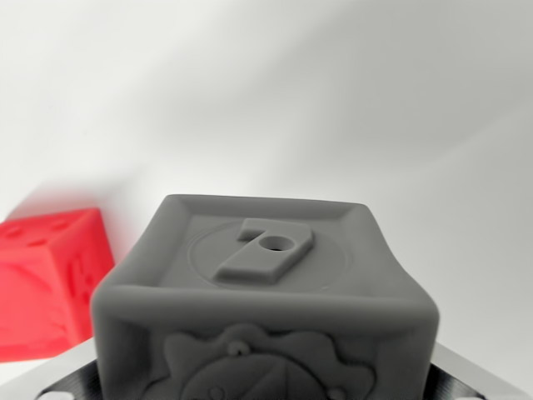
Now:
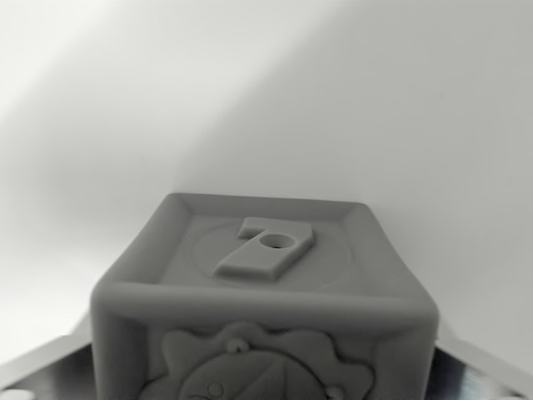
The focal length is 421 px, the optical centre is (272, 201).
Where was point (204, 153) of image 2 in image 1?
[362, 74]
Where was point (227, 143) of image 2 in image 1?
[376, 69]
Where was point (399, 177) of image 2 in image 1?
[464, 94]
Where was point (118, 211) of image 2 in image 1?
[310, 104]
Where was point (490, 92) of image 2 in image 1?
[515, 51]
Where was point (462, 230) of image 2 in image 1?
[494, 128]
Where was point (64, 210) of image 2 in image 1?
[281, 101]
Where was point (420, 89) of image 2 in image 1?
[481, 47]
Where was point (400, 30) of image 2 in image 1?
[473, 15]
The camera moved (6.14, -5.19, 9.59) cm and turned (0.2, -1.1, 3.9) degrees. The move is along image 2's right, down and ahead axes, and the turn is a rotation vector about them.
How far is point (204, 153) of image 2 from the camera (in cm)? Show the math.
In image 1: (362, 74)
Lens distortion: small
Without the rotation = (362, 74) rotated by (-0.2, 1.1, -3.9) degrees = (362, 69)
Disparity in x = 362 - 204 = 158 px
Pixels from centre = 362 - 272 = 90 px
Depth = (focal length * move right - pixels from centre * move ahead) / disparity = (421 * 6.14 - 90 * 9.59) / 158 = (2584.94 - 863.1) / 158 = 1721.84 / 158 = 10.9 cm
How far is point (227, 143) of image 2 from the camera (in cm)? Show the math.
In image 1: (376, 69)
Lens distortion: small
Without the rotation = (376, 69) rotated by (-0.2, 1.1, -3.9) degrees = (375, 63)
Disparity in x = 375 - 227 = 148 px
Pixels from centre = 375 - 272 = 103 px
Depth = (focal length * move right - pixels from centre * move ahead) / disparity = (421 * 6.14 - 103 * 9.59) / 148 = (2584.94 - 987.77) / 148 = 1597.17 / 148 = 10.8 cm
